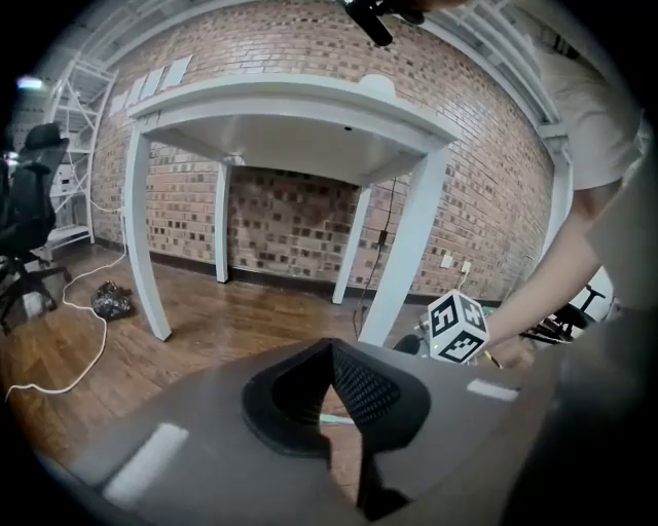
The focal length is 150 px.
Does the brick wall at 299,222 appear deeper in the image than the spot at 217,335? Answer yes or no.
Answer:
yes
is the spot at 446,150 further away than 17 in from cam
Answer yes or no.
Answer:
no
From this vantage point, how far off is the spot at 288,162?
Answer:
0.642 m
